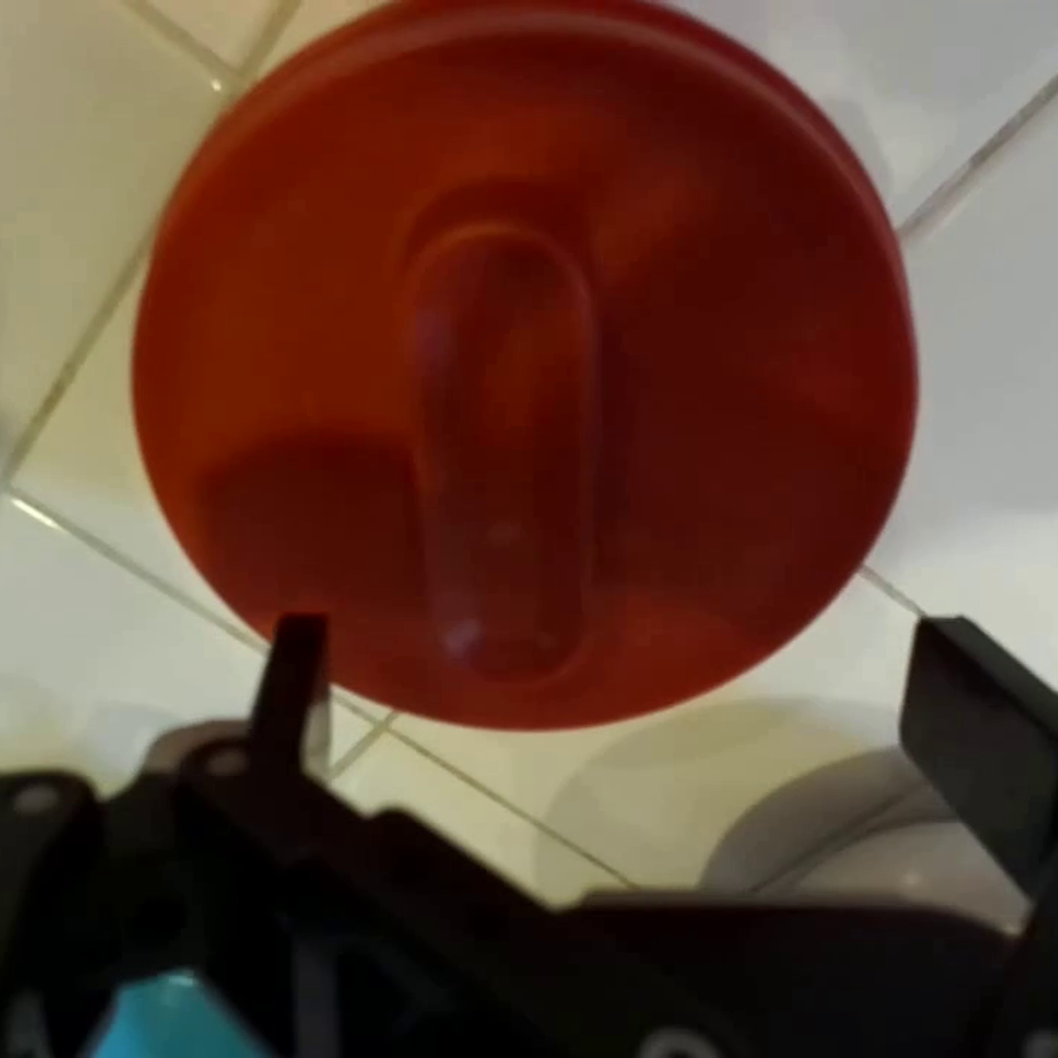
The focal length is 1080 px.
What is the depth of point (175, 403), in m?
0.166
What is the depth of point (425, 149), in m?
0.139
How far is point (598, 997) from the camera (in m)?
0.074
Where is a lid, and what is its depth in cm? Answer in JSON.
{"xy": [523, 332], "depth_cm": 14.1}
